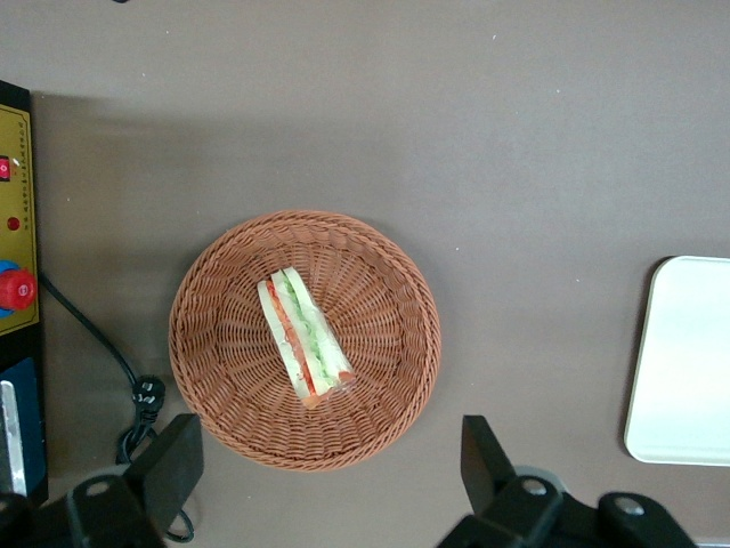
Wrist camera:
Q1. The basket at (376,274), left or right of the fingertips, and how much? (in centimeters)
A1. Roughly 2.4 centimeters right.

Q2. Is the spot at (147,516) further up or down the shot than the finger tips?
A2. In the shot, the spot at (147,516) appears further down.

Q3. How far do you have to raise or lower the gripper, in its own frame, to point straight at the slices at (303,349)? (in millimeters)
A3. Shift 60 millimeters down.

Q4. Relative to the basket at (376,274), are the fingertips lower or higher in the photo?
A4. In the photo, the fingertips appear lower than the basket at (376,274).

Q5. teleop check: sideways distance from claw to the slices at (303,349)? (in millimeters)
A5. Best guess: 49 millimeters left.

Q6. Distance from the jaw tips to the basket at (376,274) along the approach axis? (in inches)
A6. Still 13.7 inches.

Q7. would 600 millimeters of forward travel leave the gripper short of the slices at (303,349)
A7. no

